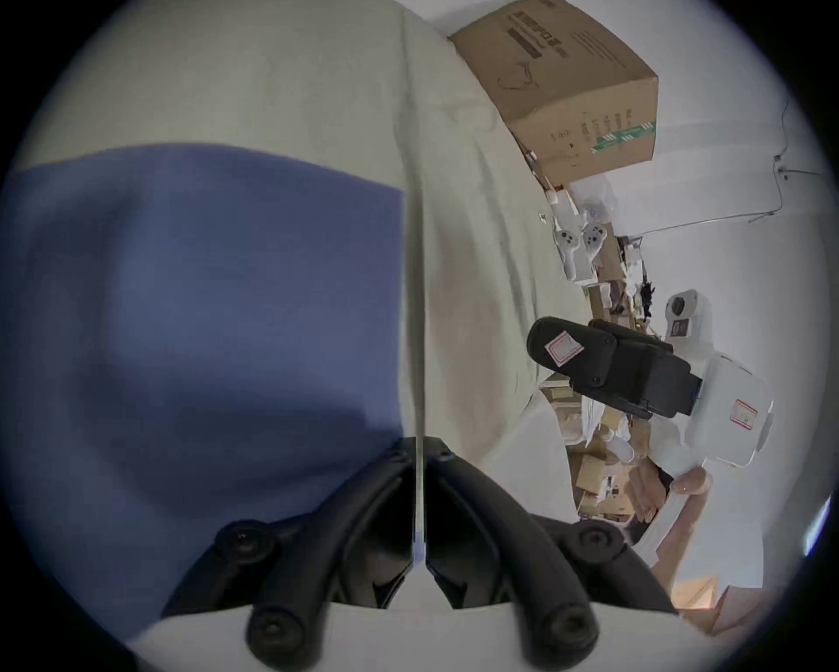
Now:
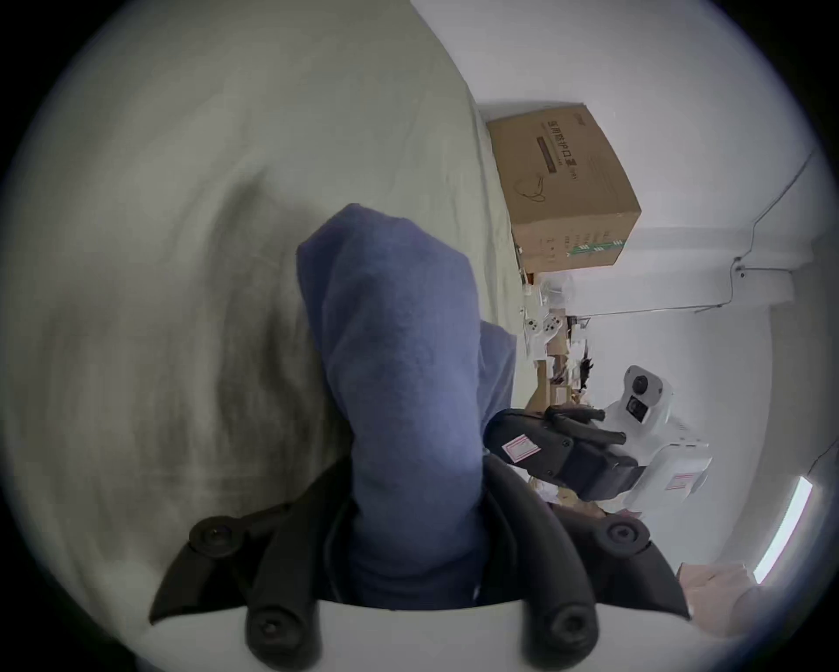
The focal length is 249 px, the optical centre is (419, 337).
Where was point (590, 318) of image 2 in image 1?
[643, 237]
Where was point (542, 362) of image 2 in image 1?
[593, 289]
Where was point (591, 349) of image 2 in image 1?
[648, 270]
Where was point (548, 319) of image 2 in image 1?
[588, 229]
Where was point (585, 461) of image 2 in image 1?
moved
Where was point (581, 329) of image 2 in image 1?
[635, 250]
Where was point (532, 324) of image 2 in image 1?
[567, 236]
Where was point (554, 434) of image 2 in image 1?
moved
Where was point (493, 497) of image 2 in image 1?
on the gripper
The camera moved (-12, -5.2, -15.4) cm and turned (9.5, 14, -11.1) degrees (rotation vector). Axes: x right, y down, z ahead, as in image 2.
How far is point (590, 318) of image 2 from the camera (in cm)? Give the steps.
Same point in image 1: (643, 237)
Lens distortion: too large to triangulate
Depth by eye ≈ 261.5 cm
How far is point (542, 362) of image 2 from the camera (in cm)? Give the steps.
Same point in image 1: (593, 289)
Lens distortion: too large to triangulate
Depth by eye ≈ 119.9 cm
